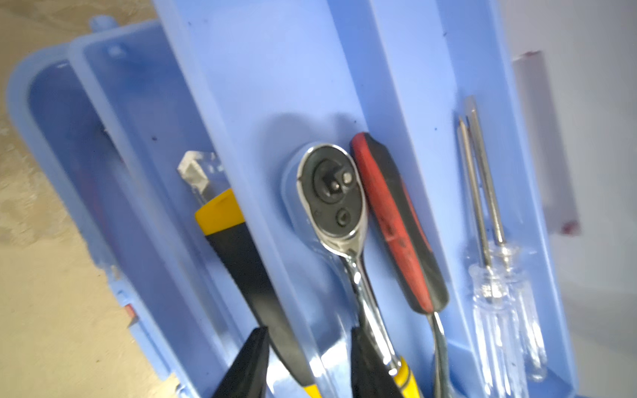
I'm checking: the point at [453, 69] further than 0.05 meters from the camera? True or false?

true

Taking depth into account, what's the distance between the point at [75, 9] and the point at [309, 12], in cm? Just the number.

18.0

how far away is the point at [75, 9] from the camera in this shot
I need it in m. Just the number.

0.160

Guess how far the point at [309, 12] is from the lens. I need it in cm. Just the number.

9.3

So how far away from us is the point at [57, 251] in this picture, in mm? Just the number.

157

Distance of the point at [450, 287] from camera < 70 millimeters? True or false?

false

